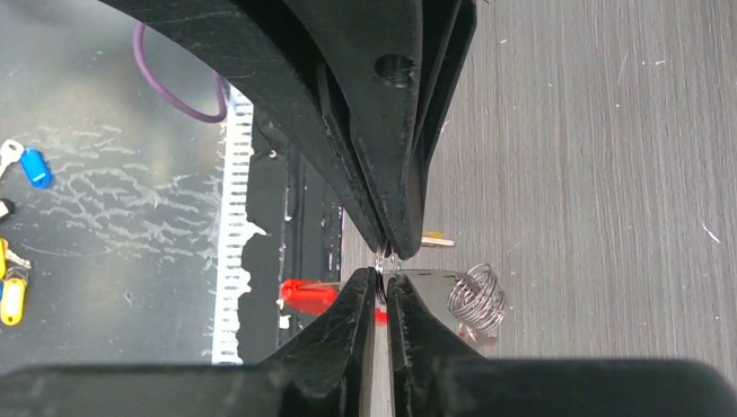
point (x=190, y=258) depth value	0.52 m.
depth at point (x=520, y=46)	0.52 m.
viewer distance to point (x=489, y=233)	0.49 m.
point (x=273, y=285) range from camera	0.50 m.
